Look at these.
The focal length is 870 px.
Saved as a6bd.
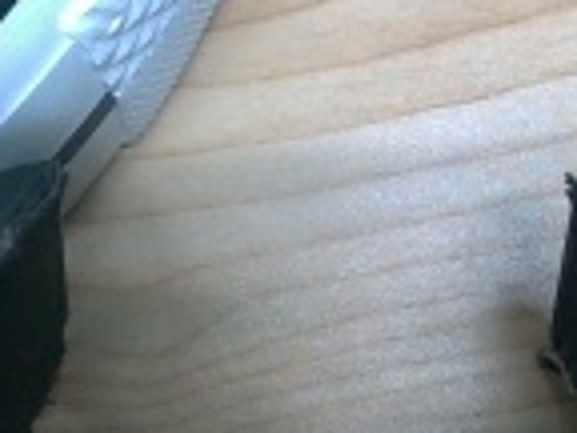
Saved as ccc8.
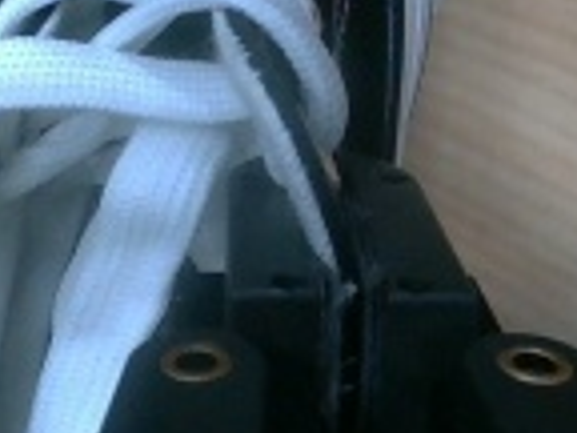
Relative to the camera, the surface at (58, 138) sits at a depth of 122 millimeters.
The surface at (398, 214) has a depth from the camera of 95 millimeters.
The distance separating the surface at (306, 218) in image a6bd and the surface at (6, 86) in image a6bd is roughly 43 millimeters.
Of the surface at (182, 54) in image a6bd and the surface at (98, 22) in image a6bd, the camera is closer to the surface at (98, 22) in image a6bd.
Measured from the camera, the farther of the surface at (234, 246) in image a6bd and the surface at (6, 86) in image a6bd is the surface at (234, 246) in image a6bd.
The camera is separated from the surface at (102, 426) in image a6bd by 101 millimeters.
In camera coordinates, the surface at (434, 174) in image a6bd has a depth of 120 millimeters.
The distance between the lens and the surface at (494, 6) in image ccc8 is 214 millimeters.
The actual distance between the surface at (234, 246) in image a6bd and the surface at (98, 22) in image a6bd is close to 34 millimeters.
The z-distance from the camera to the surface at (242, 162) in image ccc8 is 117 millimeters.
